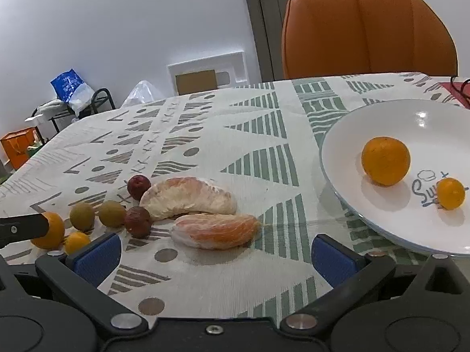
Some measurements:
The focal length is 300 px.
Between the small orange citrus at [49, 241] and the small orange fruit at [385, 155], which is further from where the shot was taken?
small orange citrus

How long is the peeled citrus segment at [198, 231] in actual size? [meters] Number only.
0.067

